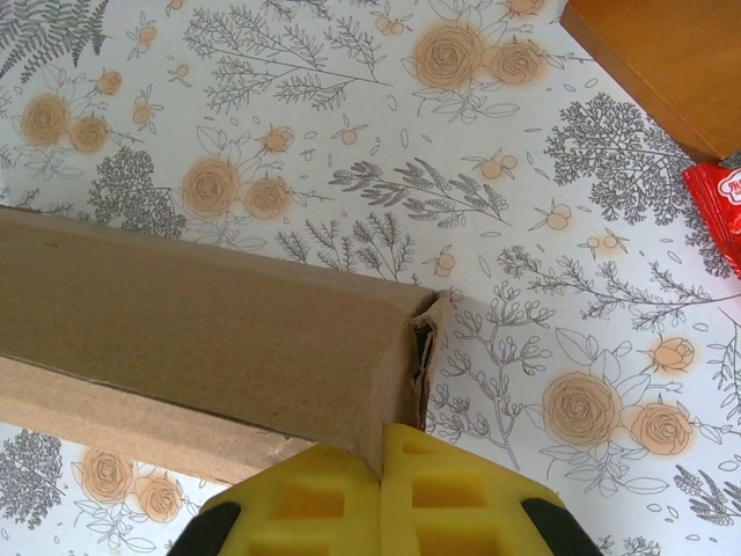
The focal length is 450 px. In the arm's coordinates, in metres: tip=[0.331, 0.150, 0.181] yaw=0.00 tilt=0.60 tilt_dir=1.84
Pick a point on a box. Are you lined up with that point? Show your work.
Box: at (673, 52)
Where the gripper would land if it went straight down: (429, 380)
Gap right in the image ≈ 0.136 m
Gap up in the image ≈ 0.171 m
Image right, in the arm's axes = (cos(yaw), sin(yaw)) = (cos(0.00), sin(0.00)) = (1.000, 0.000)
Image up, in the arm's axes = (-sin(yaw), cos(yaw)) = (0.000, 1.000)
Move = gap right × image right + gap up × image up = 0.136 × (1.000, 0.000) + 0.171 × (0.000, 1.000) = (0.136, 0.171) m
Target = tip + move = (0.331, 0.150) + (0.136, 0.171) = (0.467, 0.321) m
Length of the move = √(0.136² + 0.171²) = 0.218 m
Lined up (within 0.02 m)? 0.218 ≥ 0.02, so no
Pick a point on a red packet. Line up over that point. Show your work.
Red packet: at (713, 184)
Where the gripper would land if it went straight down: (429, 380)
Gap right in the image ≈ 0.149 m
Gap up in the image ≈ 0.098 m
Image right, in the arm's axes = (cos(yaw), sin(yaw)) = (cos(0.00), sin(0.00)) = (1.000, 0.000)
Image up, in the arm's axes = (-sin(yaw), cos(yaw)) = (0.000, 1.000)
Move = gap right × image right + gap up × image up = 0.149 × (1.000, 0.000) + 0.098 × (0.000, 1.000) = (0.149, 0.098) m
Target = tip + move = (0.331, 0.150) + (0.149, 0.098) = (0.480, 0.248) m
Length of the move = √(0.149² + 0.098²) = 0.178 m
Lined up to begin with (within 0.02 m)? 0.178 ≥ 0.02, so no
